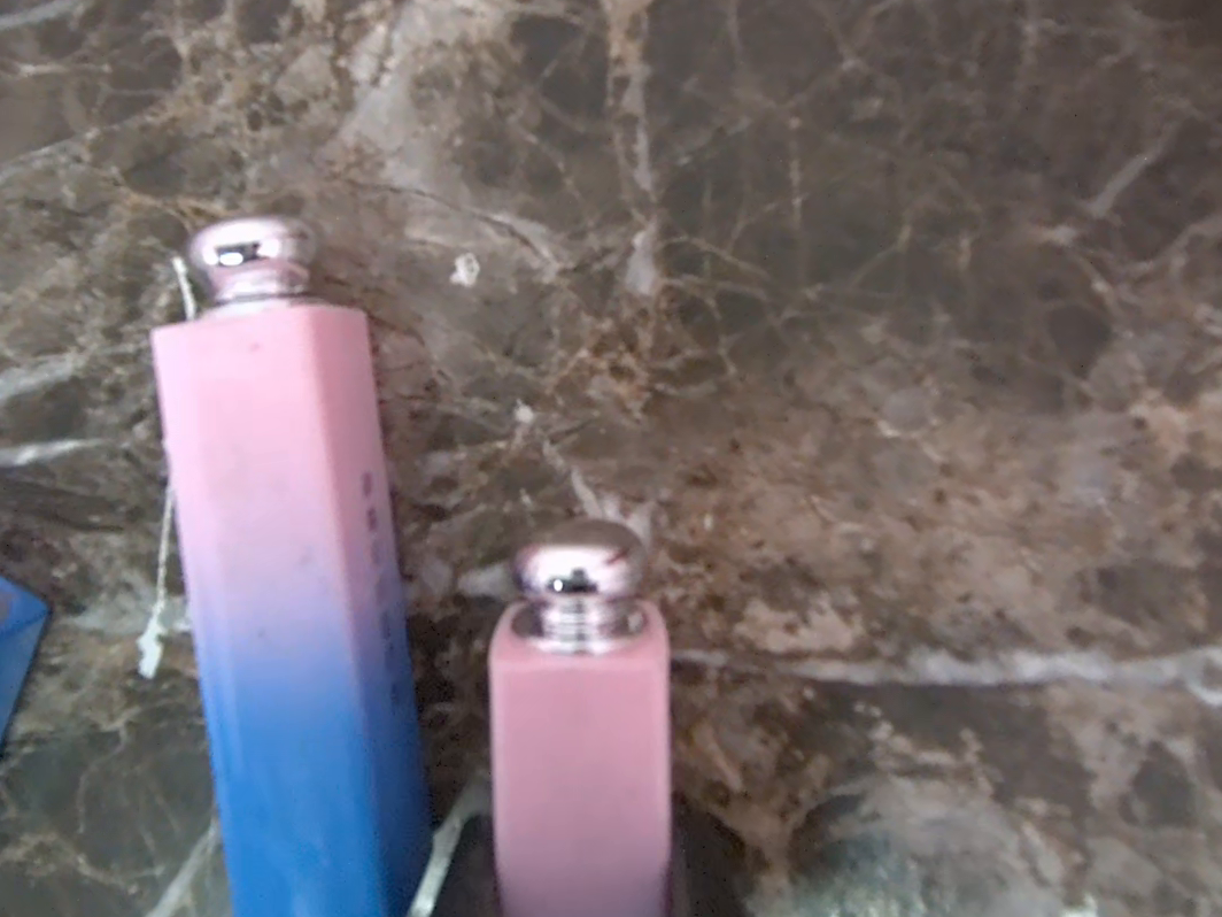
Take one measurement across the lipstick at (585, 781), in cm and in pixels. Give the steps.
Real size ~ 1.9 cm
Edge pixels: (492, 783), (671, 780)
Size in pixels = sqrt((671 - 492)**2 + (783 - 780)**2) = 179 px
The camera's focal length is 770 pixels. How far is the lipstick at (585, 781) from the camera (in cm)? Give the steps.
Depth = focal length * real size / size in pixels = 770 * 1.9 / 179 = 8.2 cm
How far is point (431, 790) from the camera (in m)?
0.107
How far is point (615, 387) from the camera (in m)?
0.104
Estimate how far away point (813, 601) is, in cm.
10.2
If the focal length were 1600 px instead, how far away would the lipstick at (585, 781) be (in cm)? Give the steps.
Depth = focal length * real size / size in pixels = 1600 * 1.9 / 179 = 17.0 cm
